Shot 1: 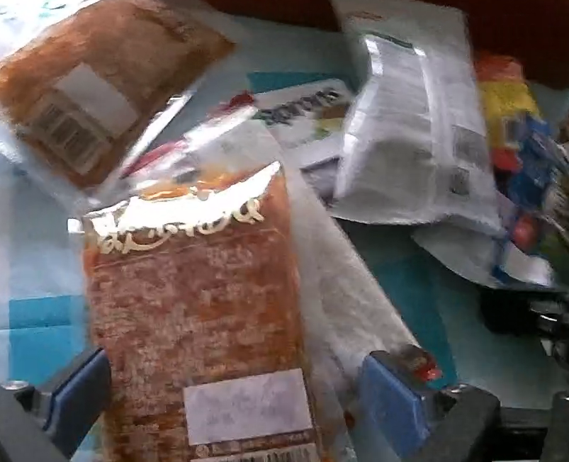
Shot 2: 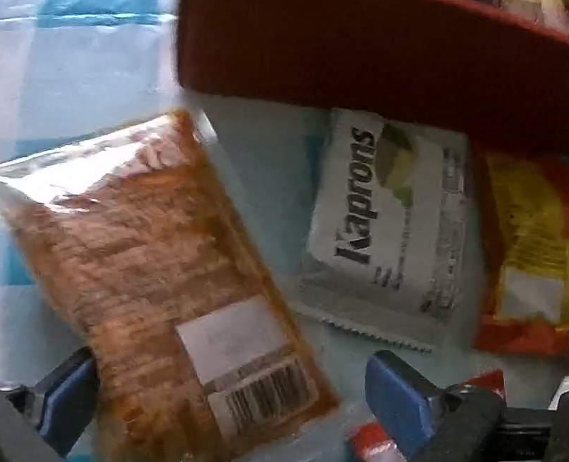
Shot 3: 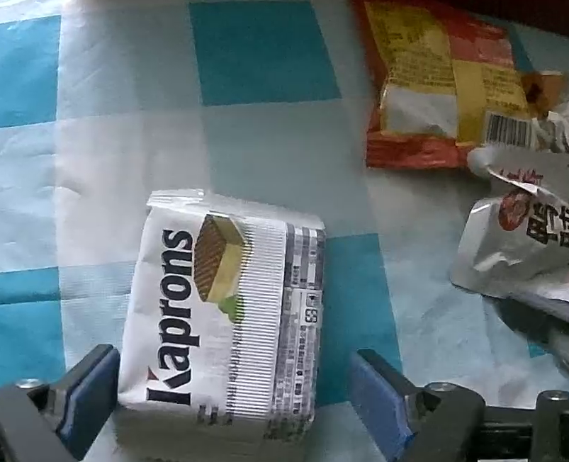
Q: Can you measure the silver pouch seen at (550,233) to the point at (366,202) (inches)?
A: 2.9
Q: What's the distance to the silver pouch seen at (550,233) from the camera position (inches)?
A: 7.3
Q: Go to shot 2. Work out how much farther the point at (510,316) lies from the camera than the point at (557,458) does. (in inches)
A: 4.6
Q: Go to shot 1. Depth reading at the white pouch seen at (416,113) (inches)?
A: 8.2
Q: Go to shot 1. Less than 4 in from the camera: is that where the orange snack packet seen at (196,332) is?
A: no
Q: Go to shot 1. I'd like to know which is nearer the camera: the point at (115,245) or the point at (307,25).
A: point at (115,245)
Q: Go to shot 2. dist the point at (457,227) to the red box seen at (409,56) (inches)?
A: 2.6
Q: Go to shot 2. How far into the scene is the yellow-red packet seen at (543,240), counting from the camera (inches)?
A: 7.6
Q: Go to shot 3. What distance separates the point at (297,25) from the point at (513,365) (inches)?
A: 6.5
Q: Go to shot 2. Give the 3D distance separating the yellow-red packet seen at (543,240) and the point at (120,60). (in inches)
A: 7.4
